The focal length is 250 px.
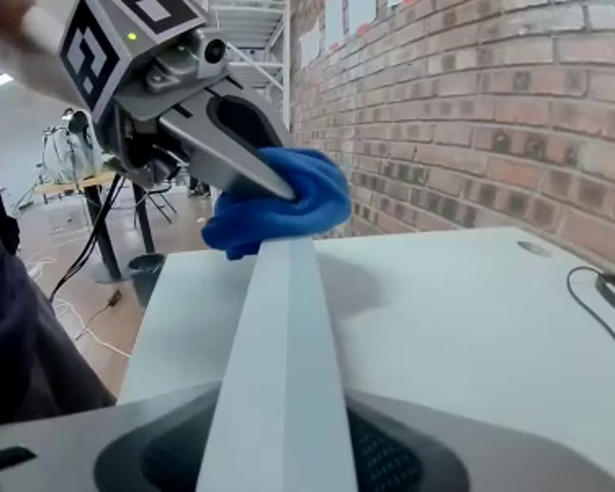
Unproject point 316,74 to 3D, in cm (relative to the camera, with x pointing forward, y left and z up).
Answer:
(122.4, -6.4, 94.7)

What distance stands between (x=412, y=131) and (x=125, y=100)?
2.438 feet

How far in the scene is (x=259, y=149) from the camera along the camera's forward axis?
165mm

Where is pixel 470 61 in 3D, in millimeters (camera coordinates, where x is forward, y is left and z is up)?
(447, -379, 424)

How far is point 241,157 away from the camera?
14.5 centimetres

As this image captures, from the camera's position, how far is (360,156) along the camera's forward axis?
3.145 ft

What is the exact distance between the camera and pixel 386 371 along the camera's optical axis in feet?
0.43

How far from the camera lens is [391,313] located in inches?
7.12

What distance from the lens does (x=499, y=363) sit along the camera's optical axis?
5.23 inches

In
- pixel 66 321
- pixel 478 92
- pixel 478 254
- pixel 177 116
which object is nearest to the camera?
pixel 177 116

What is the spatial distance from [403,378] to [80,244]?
2.94m

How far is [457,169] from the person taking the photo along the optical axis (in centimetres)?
55.1

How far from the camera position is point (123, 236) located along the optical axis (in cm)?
214.3

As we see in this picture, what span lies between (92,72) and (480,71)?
0.67 meters

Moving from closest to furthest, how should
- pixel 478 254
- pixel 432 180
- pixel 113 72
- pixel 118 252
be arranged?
pixel 113 72, pixel 478 254, pixel 432 180, pixel 118 252

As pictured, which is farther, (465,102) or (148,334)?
(465,102)

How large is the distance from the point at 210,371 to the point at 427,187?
698 millimetres

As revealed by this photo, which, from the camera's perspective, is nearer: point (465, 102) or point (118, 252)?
point (465, 102)

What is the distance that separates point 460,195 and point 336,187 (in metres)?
0.54

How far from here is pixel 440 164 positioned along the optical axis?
0.60 metres

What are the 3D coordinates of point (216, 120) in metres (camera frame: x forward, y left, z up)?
(0.145, 0.057, 0.083)

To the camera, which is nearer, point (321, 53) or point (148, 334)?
point (148, 334)

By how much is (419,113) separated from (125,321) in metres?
1.59
